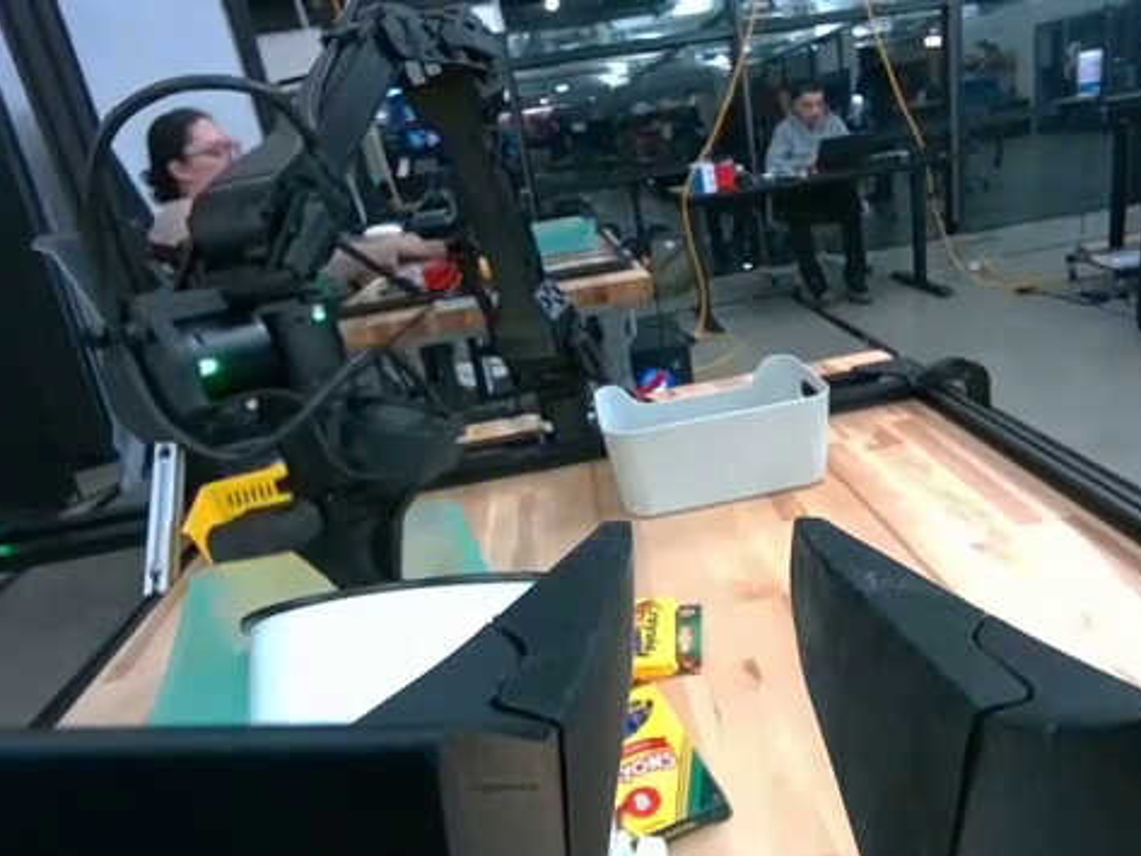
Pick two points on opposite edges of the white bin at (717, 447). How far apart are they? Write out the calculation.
Real span ≈ 18.5 cm
Edges: (609, 454), (825, 415)
Span in pixels = √((825 - 609)² + (454 - 415)²) = 219 px
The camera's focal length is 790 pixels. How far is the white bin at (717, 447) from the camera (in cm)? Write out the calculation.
Distance = focal length × real span / span in pixels = 790 × 18.5 / 219 = 66.7 cm
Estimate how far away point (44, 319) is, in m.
3.445
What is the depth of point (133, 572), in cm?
73.9
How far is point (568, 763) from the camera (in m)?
0.060
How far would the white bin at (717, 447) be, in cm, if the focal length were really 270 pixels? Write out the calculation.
Distance = focal length × real span / span in pixels = 270 × 18.5 / 219 = 22.8 cm
